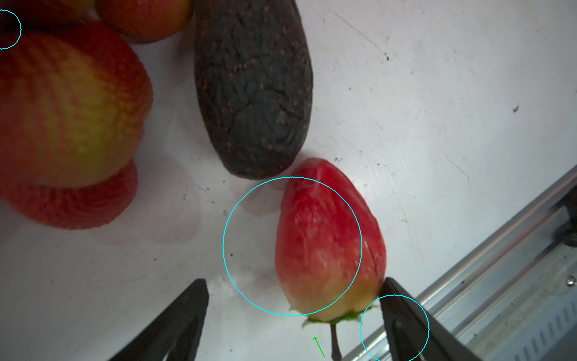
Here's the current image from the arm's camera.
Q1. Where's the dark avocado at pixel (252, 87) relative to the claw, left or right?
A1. Left.

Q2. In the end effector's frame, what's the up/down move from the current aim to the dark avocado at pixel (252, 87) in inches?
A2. Up 3.2 inches.

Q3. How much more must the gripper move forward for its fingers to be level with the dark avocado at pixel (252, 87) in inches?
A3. 0.6 inches.

